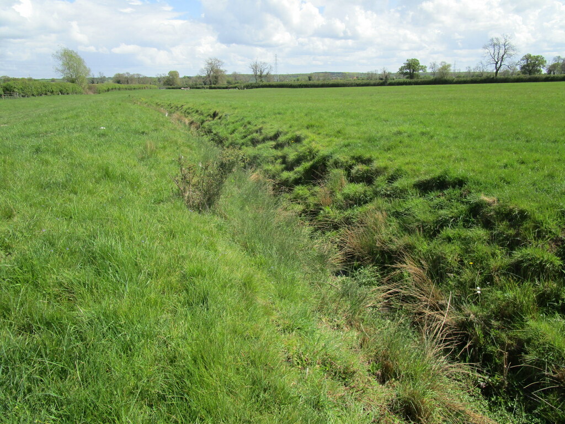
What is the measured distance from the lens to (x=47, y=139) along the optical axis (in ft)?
30.2

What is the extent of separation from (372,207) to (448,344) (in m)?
3.11

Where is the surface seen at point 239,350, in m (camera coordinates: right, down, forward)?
(-0.37, 1.20, 2.68)

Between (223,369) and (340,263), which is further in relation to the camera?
(340,263)

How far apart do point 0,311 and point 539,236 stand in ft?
20.9

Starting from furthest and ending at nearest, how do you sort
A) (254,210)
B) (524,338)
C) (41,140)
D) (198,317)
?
(41,140)
(254,210)
(524,338)
(198,317)

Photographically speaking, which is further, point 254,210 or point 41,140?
point 41,140

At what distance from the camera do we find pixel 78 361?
226cm

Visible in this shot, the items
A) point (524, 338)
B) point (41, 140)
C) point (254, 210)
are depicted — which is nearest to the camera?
point (524, 338)

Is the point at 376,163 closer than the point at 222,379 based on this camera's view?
No

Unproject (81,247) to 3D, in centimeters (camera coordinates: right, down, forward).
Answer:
(-235, 42, 361)

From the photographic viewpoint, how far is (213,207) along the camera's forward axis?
642 centimetres

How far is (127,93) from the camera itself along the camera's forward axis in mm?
66312

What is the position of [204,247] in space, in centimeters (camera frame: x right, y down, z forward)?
(-113, 52, 448)

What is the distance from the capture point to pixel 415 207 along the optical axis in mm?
5902

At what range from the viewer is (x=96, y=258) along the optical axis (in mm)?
3480

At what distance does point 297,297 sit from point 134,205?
3.31 metres

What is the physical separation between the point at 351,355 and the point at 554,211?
3.87m

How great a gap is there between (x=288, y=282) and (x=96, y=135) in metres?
9.74

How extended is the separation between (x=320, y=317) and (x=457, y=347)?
1.83 m

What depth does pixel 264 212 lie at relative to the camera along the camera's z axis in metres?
7.15

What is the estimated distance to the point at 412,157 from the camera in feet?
24.2

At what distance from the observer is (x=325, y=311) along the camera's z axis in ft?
13.7
